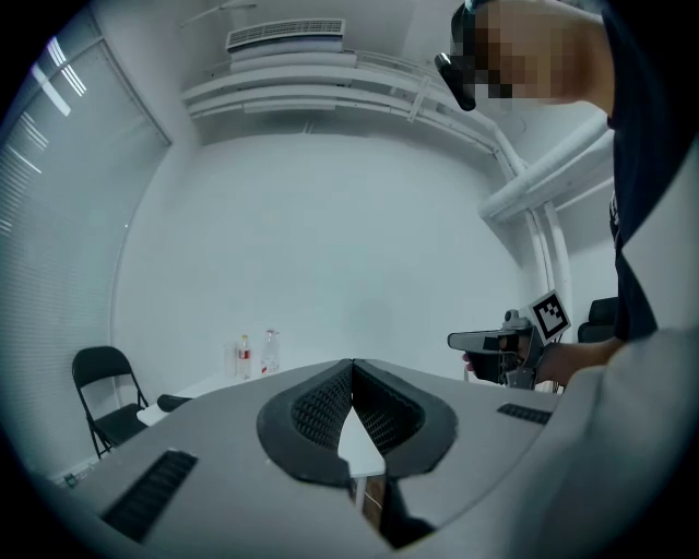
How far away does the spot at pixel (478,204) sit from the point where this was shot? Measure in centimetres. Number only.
124.4
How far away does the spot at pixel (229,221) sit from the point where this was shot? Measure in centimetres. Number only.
93.8
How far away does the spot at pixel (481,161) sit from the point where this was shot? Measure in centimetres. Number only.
142.3
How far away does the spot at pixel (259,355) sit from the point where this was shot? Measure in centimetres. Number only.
81.8
